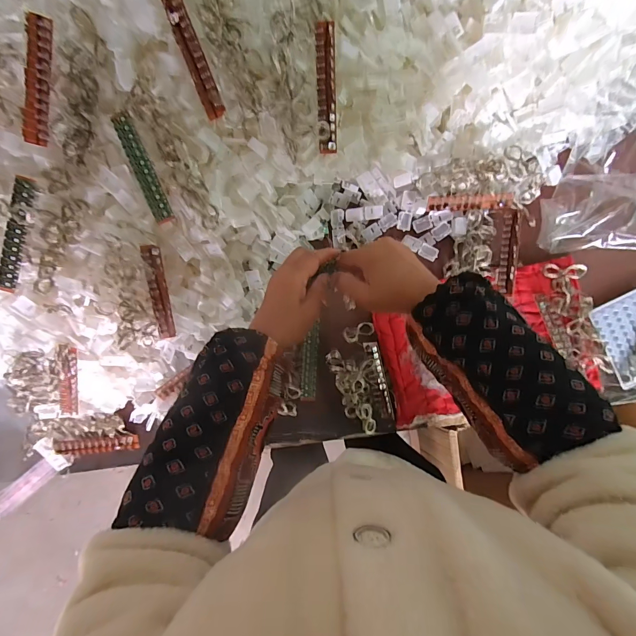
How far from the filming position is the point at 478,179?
48.1 centimetres

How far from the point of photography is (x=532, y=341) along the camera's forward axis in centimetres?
32.1

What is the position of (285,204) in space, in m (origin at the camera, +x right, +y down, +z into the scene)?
(-0.046, -0.162, 0.503)

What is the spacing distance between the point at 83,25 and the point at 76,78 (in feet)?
0.184

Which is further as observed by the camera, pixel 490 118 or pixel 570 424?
pixel 490 118

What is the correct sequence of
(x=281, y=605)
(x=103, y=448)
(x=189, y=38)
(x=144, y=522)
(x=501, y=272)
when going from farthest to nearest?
(x=103, y=448)
(x=501, y=272)
(x=189, y=38)
(x=144, y=522)
(x=281, y=605)

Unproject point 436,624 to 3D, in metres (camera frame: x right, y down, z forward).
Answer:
(0.056, 0.145, 0.168)

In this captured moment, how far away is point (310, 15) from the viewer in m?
0.382

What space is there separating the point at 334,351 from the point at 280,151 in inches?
11.00

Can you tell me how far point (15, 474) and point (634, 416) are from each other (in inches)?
47.17

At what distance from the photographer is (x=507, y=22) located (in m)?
0.377

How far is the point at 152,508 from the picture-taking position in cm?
28.7

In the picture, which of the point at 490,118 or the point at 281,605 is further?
the point at 490,118

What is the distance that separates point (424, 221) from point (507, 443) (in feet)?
1.091

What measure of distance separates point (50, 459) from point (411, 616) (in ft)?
1.956

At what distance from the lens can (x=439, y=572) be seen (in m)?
0.196

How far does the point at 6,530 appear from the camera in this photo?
1.398 meters

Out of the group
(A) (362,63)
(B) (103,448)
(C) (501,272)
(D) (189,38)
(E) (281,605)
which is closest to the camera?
(E) (281,605)

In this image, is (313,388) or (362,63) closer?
(362,63)

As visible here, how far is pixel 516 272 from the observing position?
0.521 m

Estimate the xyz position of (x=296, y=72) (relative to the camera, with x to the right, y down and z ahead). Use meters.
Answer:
(-0.023, -0.265, 0.381)

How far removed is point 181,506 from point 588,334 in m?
0.564

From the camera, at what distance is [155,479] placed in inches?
11.74
